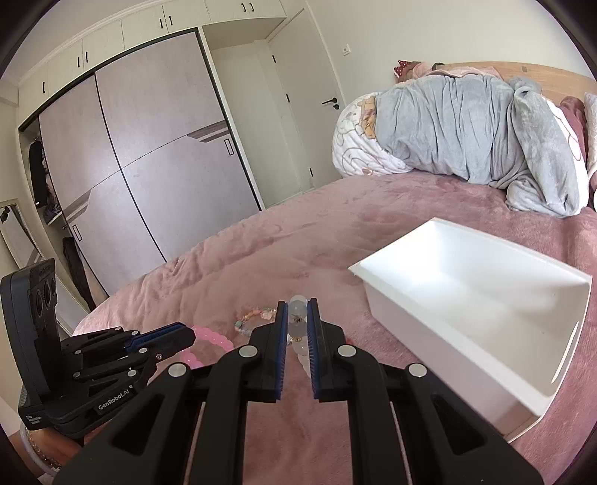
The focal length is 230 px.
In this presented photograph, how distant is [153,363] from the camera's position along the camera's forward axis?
0.419ft

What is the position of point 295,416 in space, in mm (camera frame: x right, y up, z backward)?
(-3, -202, -221)

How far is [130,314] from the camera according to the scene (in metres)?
0.490

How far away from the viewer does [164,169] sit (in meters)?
1.437

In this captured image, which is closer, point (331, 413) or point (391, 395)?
point (391, 395)

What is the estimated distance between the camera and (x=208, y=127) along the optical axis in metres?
1.509

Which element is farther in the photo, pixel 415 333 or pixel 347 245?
pixel 347 245

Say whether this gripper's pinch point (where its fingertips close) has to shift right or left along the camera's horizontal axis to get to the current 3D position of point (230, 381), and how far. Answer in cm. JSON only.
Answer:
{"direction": "left", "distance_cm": 2.3}

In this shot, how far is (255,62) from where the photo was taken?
1.911 meters

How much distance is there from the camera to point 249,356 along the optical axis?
0.249 ft

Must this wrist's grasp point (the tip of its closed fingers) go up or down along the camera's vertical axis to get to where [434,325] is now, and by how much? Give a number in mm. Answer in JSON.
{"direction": "down", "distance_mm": 32}

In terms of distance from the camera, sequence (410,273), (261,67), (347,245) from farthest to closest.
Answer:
(261,67)
(347,245)
(410,273)

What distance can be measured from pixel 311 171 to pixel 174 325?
2.679 meters

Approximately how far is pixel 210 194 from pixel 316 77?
1458 mm

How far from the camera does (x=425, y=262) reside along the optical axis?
35.2 centimetres

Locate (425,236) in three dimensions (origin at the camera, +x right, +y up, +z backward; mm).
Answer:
(207, 19, -332)

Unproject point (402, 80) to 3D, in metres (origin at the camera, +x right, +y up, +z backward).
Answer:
(0.635, 1.030, -1.014)

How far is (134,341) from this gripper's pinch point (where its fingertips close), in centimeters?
14.4

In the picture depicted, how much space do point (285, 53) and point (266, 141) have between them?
1079 mm

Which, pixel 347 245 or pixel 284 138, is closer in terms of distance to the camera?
pixel 347 245

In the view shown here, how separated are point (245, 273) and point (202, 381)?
46.3 centimetres

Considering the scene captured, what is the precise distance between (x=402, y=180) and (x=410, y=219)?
0.321 meters

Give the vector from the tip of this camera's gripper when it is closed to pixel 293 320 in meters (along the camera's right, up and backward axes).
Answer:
(-0.004, -0.006, -0.002)

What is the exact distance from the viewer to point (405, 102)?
0.679 metres

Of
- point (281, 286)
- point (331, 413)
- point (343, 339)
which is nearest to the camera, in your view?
point (343, 339)

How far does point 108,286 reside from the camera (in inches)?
56.16

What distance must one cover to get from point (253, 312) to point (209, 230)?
4.954ft
